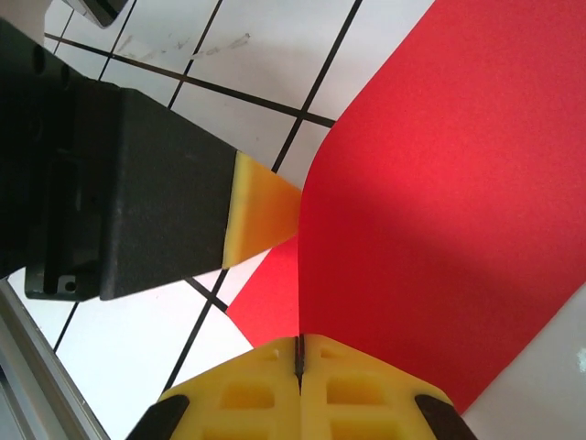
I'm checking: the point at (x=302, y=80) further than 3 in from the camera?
Yes.
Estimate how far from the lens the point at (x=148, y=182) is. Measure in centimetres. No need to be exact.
It's about 10 cm away.
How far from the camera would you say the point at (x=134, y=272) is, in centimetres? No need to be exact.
That's 10 cm.
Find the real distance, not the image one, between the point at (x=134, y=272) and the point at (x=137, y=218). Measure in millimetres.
roughly 15 mm
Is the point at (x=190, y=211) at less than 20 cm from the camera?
Yes.
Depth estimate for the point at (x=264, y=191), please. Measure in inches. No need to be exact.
About 5 in.
